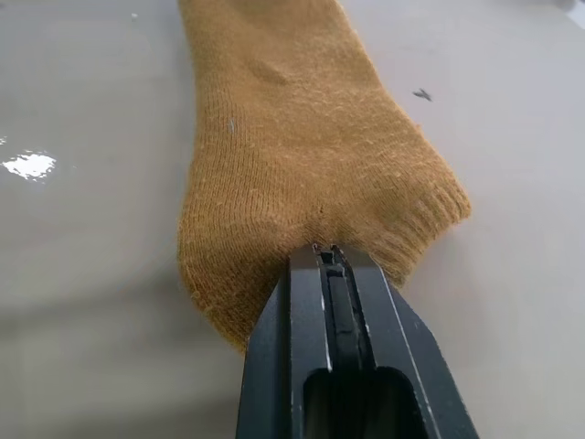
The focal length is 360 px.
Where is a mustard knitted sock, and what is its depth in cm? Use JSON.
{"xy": [309, 155], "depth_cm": 11.9}
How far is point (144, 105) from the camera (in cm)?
12.9
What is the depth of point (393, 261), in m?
0.103
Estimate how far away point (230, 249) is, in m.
0.093
